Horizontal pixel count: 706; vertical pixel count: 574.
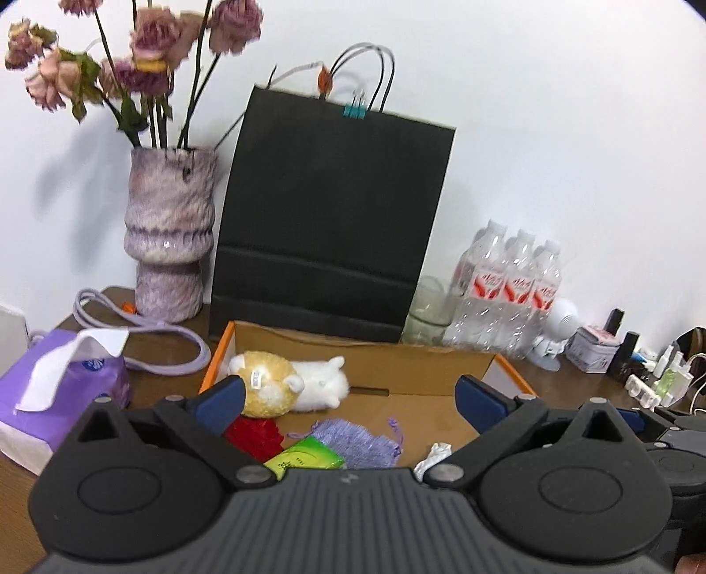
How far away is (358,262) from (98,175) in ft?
1.565

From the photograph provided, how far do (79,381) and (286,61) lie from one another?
1.540ft

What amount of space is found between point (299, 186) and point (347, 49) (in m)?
0.235

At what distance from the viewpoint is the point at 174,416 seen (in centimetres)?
7.9

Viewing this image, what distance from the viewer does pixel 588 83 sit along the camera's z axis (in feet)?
1.324

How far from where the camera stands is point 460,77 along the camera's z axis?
0.409 metres

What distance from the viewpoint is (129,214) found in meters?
0.346

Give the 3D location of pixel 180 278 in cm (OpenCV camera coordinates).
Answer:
(-23.0, -2.5, 40.5)

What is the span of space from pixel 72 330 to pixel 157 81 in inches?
13.07

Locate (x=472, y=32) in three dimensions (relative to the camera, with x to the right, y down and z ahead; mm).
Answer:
(195, -423, 376)

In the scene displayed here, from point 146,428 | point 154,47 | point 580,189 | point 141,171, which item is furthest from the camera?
point 580,189

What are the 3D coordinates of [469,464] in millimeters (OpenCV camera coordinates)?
(26, 37, 63)

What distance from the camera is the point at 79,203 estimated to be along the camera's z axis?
430mm

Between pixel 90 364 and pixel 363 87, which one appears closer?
pixel 90 364

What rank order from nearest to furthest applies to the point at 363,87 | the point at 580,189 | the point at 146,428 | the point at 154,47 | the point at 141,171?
1. the point at 146,428
2. the point at 154,47
3. the point at 141,171
4. the point at 363,87
5. the point at 580,189

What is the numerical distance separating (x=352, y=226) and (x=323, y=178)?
0.067 metres

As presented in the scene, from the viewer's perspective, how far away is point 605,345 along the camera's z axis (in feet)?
1.775

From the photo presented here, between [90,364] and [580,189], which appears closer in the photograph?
[90,364]

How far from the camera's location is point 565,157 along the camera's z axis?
463 mm

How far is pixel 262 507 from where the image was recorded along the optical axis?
4.9 cm

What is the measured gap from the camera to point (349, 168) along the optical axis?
36.3cm

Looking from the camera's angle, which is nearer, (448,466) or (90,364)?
(448,466)

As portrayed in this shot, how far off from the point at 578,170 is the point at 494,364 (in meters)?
0.407
